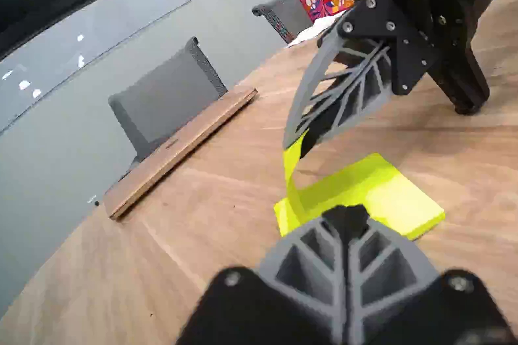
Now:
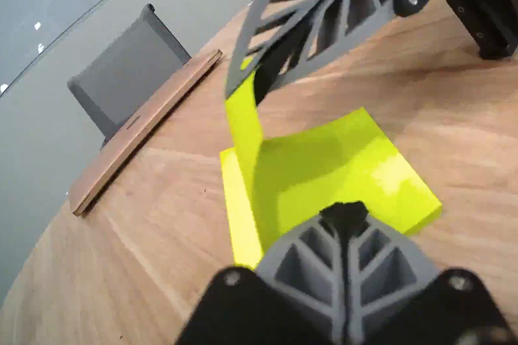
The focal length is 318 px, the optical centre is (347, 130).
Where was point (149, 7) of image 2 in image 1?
[194, 39]
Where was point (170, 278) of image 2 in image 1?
[199, 271]
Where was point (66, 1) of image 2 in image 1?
[113, 22]
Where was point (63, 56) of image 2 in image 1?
[104, 73]
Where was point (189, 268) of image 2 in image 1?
[216, 263]
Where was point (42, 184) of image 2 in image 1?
[67, 190]
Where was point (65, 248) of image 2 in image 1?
[98, 246]
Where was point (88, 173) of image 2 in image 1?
[125, 184]
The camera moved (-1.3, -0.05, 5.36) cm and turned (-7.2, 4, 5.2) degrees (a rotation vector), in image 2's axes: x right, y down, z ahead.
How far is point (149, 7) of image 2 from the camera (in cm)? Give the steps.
Same point in image 1: (194, 39)
Lens distortion: too large to triangulate
Depth ~ 102.3 cm
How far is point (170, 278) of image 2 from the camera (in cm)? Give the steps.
Same point in image 1: (199, 271)
Lens distortion: too large to triangulate
Depth ~ 16.7 cm
